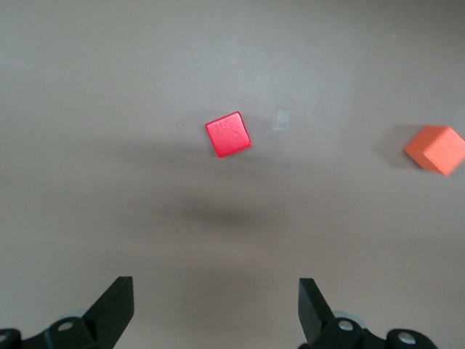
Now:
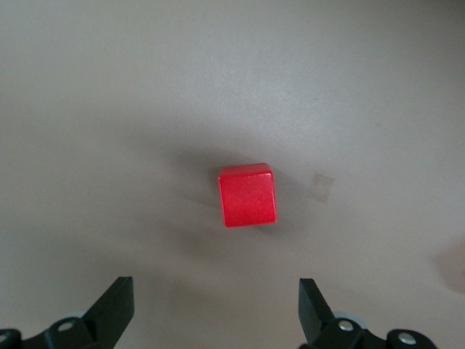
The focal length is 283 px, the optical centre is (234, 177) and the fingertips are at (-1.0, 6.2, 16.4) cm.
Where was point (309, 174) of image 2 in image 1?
[269, 110]
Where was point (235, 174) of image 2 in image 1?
[216, 120]
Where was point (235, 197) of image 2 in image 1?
[220, 135]
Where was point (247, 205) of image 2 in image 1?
[229, 138]
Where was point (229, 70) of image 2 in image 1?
[193, 53]
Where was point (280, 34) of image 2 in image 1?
[221, 18]
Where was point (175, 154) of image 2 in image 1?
[173, 123]
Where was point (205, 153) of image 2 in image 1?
[194, 116]
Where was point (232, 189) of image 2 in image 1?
[216, 130]
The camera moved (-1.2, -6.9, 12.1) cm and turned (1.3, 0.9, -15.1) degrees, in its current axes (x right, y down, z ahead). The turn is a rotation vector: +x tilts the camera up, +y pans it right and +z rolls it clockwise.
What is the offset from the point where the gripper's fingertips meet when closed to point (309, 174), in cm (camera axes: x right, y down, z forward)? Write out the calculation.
Same point in image 1: (269, 110)
Lens distortion: small
With the camera's turn undone = (269, 110) rotated by (-1.3, -0.9, 15.1) degrees = (280, 128)
Disparity in y = 128 - 174 = -46 px
Pixels from centre = 128 - 177 = -49 px
Depth = (focal length * move down - pixels from centre * move ahead) / disparity = (283 * (-6.9) - (-49) * 12.1) / (-46) = (-1952.7 - (-592.9)) / (-46) = -1359.8 / (-46) = 29.6 cm
Right of the camera = (x - centre x) * depth / focal length = (309 - 234) * 29.6 / 283 = 7.8 cm
Down from the camera = (y - centre y) * depth / focal length = (174 - 177) * 29.6 / 283 = -0.3 cm
Offset = (right, down, depth) - fingertips = (7.8, -0.3, 29.6) - (-1.0, 6.2, 16.4) = (8.8, -6.5, 13.2) cm
Between the fingers? no
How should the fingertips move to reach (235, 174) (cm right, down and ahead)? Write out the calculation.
Same point in image 1: (216, 120)
Lens distortion: small
With the camera's turn undone = (216, 120) rotated by (-1.3, -0.9, 15.1) degrees = (226, 123)
Disparity in y = 123 - 174 = -51 px
Pixels from centre = 123 - 177 = -54 px
Depth = (focal length * move down - pixels from centre * move ahead) / disparity = (283 * (-6.9) - (-54) * 12.1) / (-51) = (-1952.7 - (-653.4)) / (-51) = -1299.3 / (-51) = 25.5 cm
Right of the camera = (x - centre x) * depth / focal length = (235 - 234) * 25.5 / 283 = 0.1 cm
Down from the camera = (y - centre y) * depth / focal length = (174 - 177) * 25.5 / 283 = -0.3 cm
Offset = (right, down, depth) - fingertips = (0.1, -0.3, 25.5) - (-1.0, 6.2, 16.4) = (1.1, -6.5, 9.1) cm
Between the fingers? no
